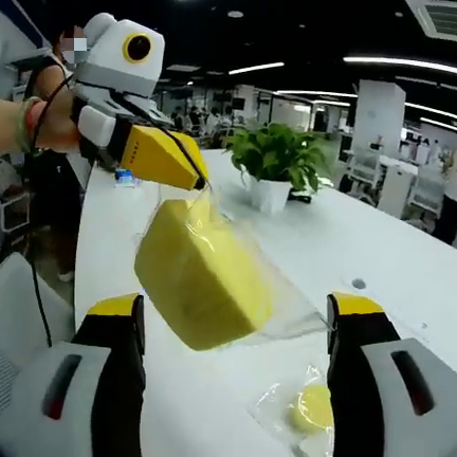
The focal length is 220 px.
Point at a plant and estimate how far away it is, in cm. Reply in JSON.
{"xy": [274, 152], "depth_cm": 69.3}
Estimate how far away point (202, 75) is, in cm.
550.4
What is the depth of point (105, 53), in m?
0.128
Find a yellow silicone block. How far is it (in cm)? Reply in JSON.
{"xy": [202, 279], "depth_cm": 10.8}
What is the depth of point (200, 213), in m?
0.122
